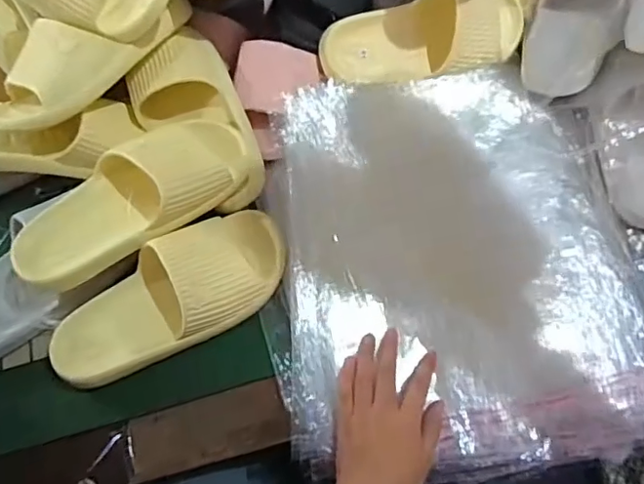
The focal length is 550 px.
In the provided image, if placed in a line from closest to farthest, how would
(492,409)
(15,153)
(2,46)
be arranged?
(492,409), (15,153), (2,46)

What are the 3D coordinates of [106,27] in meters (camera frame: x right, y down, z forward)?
(-0.222, -0.221, 0.567)

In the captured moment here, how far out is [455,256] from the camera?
0.567m

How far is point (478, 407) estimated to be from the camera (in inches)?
19.92

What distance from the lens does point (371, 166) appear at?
0.592 m

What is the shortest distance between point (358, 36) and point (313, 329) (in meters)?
0.346

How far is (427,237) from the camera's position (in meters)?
0.574

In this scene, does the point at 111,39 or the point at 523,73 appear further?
the point at 523,73

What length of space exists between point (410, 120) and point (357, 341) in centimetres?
24.9

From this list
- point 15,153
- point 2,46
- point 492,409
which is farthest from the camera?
point 2,46

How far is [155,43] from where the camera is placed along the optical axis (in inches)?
23.63

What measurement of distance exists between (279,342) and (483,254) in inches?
8.93

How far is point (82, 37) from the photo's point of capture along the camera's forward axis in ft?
1.800

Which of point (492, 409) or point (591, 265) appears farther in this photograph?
point (591, 265)

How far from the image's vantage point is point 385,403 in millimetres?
493

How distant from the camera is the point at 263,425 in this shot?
52.7cm

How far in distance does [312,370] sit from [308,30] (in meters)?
0.393

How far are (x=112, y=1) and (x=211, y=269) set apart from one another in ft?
0.975

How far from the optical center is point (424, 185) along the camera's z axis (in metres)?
0.592

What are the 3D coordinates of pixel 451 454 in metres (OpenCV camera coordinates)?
(0.117, 0.191, 0.496)

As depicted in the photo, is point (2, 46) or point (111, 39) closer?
point (111, 39)

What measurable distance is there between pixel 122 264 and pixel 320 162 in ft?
0.754

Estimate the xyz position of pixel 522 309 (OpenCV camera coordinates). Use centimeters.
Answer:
(19.8, 6.7, 54.2)
